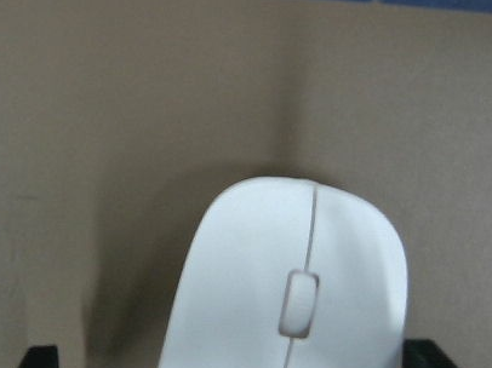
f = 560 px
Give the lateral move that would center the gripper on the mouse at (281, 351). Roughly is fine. right: 1 cm
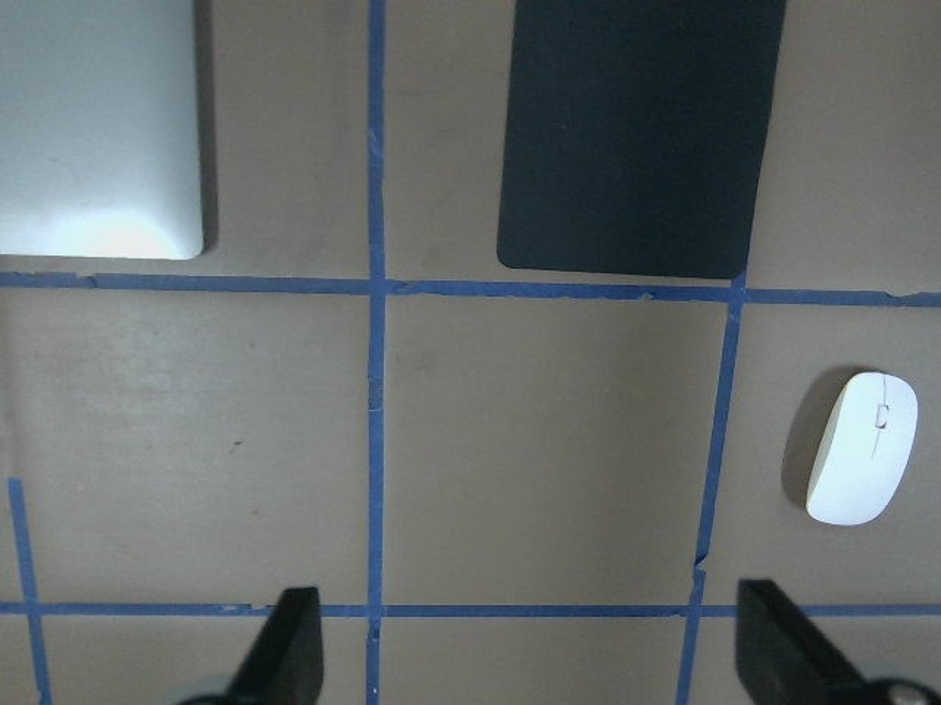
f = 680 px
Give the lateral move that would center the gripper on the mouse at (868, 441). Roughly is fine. right: 26 cm
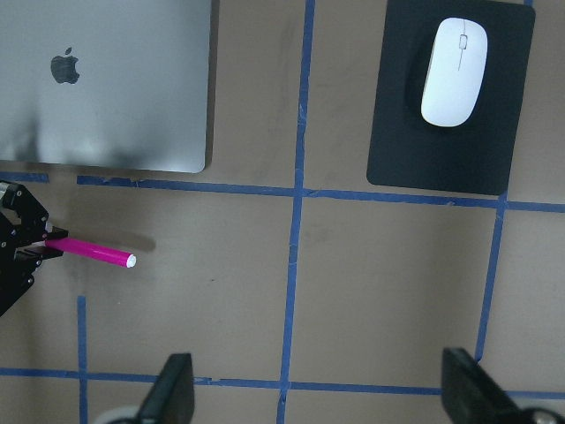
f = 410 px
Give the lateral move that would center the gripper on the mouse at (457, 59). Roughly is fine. right: 17 cm
